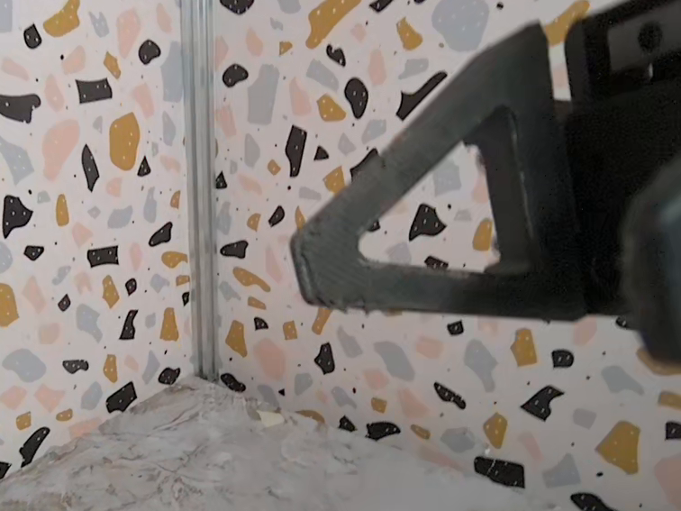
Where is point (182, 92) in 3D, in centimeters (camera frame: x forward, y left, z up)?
(82.9, 21.9, 20.0)

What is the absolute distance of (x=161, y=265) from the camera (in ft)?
2.718

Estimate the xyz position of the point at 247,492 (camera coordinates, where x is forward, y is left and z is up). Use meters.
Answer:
(0.624, 0.101, -0.241)

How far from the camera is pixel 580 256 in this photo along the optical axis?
0.172 metres

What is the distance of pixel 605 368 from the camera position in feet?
2.290

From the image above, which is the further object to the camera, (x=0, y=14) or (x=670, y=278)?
(x=0, y=14)

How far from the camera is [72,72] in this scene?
26.45 inches

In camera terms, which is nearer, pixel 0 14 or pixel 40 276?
pixel 0 14

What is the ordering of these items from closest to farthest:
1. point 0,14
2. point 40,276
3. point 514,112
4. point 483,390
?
1. point 514,112
2. point 0,14
3. point 40,276
4. point 483,390

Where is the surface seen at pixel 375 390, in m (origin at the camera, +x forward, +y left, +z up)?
(0.824, -0.040, -0.173)

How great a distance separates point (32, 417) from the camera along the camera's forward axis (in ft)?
2.158

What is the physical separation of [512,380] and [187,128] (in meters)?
0.510

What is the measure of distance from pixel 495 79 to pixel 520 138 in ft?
0.046

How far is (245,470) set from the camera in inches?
25.89

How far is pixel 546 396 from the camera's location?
72.8 centimetres

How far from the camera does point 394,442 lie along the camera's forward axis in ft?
2.692

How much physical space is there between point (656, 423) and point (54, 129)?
69.6cm

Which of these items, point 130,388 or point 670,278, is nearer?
point 670,278

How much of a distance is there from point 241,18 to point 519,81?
718 mm

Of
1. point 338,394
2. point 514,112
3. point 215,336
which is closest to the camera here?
point 514,112

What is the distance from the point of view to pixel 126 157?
754mm

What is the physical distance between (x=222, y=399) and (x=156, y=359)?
0.386ft
